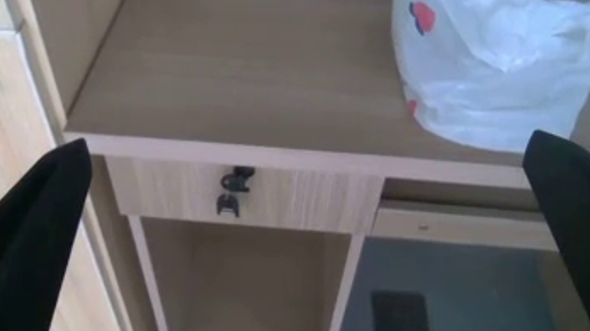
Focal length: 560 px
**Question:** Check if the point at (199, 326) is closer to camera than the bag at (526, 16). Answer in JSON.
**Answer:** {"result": false}

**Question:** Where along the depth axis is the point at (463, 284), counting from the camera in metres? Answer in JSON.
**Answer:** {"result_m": 1.203}

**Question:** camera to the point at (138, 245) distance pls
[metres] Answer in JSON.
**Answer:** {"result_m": 0.697}

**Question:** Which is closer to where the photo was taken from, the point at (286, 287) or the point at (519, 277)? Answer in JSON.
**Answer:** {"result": "point at (286, 287)"}

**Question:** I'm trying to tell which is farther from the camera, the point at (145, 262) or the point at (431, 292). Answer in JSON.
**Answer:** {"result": "point at (431, 292)"}

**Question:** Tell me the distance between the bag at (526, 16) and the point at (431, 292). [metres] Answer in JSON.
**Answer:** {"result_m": 0.859}

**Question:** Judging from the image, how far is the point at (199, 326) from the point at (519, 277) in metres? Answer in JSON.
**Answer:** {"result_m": 0.696}

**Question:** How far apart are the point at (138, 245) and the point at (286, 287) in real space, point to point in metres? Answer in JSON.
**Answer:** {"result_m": 0.416}

